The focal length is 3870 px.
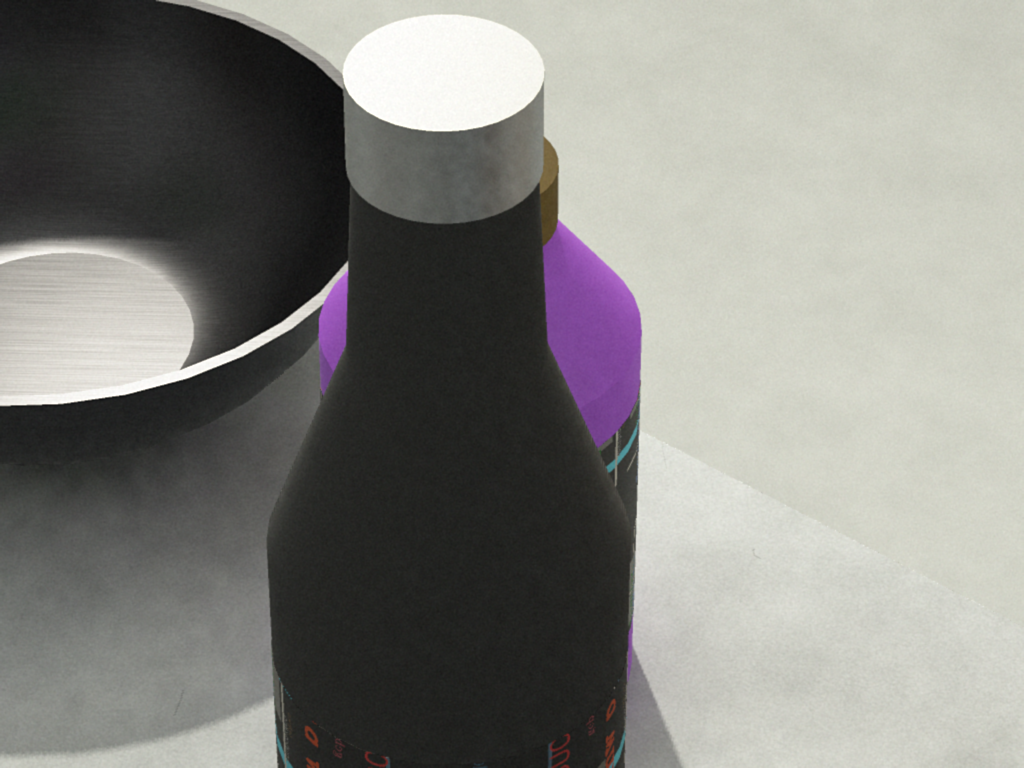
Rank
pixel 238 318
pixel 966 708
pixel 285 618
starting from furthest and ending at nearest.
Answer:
pixel 238 318 → pixel 966 708 → pixel 285 618

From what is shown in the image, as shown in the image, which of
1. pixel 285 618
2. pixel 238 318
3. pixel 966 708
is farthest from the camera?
pixel 238 318

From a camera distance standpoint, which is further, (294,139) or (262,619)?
(294,139)

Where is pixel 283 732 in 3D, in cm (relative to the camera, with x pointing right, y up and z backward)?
(-3.8, -5.8, -65.0)

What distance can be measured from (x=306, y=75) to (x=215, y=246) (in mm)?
46

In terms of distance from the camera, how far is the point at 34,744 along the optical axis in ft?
2.603

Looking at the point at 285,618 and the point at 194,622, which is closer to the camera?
the point at 285,618

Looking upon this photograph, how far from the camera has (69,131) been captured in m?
0.924

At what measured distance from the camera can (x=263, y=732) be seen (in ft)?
2.612

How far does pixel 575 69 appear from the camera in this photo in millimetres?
2038

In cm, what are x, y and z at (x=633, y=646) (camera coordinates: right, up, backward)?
(2.6, -5.5, -81.6)

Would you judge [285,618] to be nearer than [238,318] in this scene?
Yes

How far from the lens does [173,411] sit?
0.817 metres

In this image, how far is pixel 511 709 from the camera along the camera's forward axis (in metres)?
0.623

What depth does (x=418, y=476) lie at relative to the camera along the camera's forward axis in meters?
0.603

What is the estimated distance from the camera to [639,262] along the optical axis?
6.272 feet

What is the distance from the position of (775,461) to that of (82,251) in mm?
914

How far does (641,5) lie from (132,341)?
1.222 metres

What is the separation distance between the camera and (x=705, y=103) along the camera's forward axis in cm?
201.5

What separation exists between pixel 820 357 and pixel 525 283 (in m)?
1.271

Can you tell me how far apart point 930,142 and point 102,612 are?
3.989ft

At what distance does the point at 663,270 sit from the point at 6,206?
39.62 inches

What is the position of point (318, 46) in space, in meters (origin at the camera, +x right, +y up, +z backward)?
(-0.103, 0.179, -2.054)
